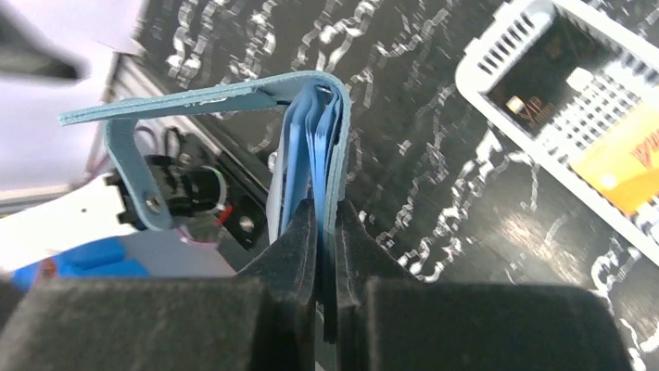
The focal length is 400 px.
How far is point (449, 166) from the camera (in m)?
0.397
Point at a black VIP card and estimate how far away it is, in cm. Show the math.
Pixel: (549, 76)
Edges: (526, 52), (573, 96)
Size in the image = √((573 − 526)² + (96 − 52)²) = 64 px
True size ≈ 5.2 cm
Depth = focal length × true size / size in the image = 400 × 5.2 / 64 = 32.5 cm
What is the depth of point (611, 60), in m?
0.311
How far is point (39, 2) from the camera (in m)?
0.557
